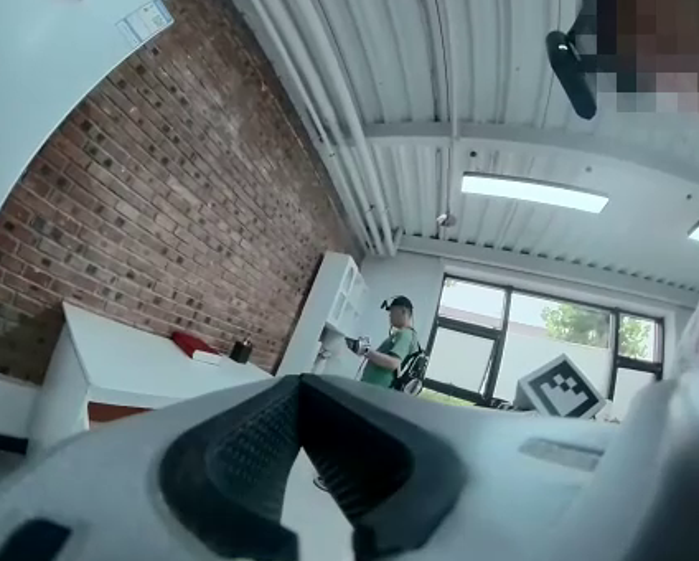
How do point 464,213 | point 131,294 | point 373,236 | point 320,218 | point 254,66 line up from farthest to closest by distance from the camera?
point 373,236, point 464,213, point 320,218, point 254,66, point 131,294

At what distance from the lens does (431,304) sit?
3.347 meters

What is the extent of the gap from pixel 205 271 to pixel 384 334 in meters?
2.543

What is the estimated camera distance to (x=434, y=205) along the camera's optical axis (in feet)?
9.453

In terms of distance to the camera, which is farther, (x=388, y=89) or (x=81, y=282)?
(x=388, y=89)

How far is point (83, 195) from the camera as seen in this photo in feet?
1.901

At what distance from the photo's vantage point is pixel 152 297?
38.57 inches

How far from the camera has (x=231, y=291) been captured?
1.485 meters

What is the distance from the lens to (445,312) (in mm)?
3518

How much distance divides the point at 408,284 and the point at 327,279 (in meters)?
1.546

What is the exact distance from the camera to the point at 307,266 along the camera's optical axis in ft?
7.575

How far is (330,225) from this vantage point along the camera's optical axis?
101.00 inches

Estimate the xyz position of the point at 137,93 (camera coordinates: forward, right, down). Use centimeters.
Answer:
(63.8, -86.4, -80.1)

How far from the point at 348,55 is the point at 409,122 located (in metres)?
0.742

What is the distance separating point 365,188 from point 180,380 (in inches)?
97.03

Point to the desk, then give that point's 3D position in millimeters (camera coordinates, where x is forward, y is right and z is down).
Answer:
(112,358), at (524, -682, 259)

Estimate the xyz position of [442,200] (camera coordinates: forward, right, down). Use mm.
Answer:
(2758, 1080, -883)

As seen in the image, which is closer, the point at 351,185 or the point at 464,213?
the point at 351,185
